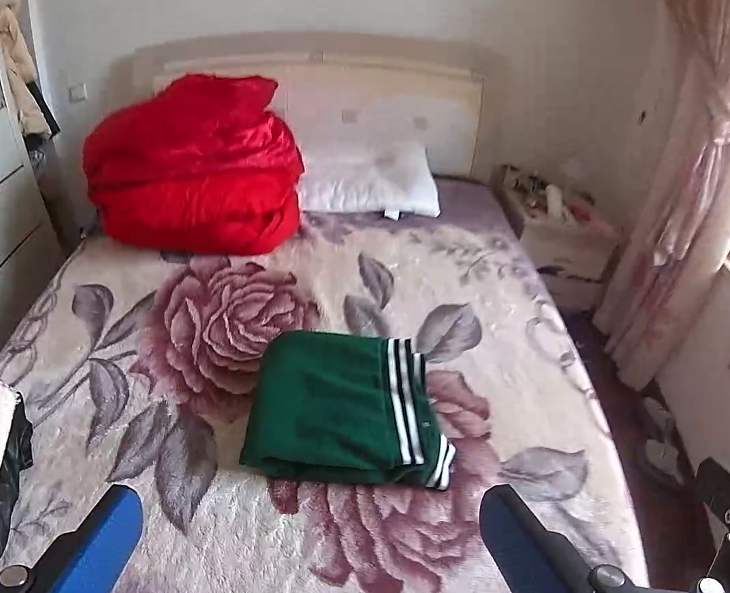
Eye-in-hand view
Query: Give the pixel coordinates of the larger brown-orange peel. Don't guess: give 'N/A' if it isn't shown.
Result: N/A
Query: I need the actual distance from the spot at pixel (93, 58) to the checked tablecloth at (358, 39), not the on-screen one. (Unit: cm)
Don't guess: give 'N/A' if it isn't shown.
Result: N/A
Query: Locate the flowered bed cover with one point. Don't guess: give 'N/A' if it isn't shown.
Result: (279, 591)
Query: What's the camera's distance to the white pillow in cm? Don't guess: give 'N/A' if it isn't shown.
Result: 140.8 centimeters
